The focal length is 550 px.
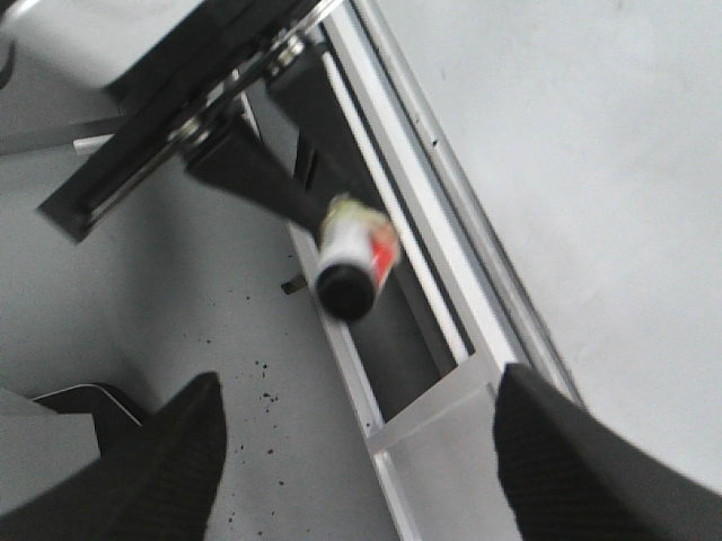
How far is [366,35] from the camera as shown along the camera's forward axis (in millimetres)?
402

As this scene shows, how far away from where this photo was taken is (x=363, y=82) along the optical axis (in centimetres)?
40.5

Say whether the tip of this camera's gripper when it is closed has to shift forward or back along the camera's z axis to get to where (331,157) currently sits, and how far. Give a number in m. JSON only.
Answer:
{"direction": "forward", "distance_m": 0.077}

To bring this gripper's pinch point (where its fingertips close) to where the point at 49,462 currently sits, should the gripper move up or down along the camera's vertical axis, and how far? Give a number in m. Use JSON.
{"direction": "down", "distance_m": 0.206}

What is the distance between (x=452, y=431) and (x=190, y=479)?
14.59 inches

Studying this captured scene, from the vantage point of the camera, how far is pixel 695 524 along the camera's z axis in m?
0.061

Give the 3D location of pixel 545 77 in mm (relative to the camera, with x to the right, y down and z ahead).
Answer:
(76, -77, 235)

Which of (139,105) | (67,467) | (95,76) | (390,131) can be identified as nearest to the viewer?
(95,76)

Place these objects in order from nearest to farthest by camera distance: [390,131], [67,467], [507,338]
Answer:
[507,338] < [390,131] < [67,467]

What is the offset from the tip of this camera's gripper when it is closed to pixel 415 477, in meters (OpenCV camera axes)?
(0.048, 0.180, 0.421)

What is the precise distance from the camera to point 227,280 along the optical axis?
115.0cm

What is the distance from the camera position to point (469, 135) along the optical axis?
0.299 metres

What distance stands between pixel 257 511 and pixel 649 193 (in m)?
0.926

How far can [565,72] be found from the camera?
0.736ft

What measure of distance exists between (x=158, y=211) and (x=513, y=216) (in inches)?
41.30

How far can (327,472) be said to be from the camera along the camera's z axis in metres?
1.014

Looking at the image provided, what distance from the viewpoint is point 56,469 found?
2.166ft

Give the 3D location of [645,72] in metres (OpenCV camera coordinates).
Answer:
(0.096, -0.064, 0.191)

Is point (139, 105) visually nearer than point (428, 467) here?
Yes

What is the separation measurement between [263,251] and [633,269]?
1.033 metres

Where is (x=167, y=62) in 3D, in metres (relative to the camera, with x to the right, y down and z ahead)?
(-0.059, -0.058, 0.165)

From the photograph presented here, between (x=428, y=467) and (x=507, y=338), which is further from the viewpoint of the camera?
(x=428, y=467)

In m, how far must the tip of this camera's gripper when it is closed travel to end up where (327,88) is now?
0.111

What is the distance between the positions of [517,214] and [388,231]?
12.5cm

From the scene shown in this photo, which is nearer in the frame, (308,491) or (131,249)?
(308,491)

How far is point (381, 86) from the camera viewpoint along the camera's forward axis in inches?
15.62

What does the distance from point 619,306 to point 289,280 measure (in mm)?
988
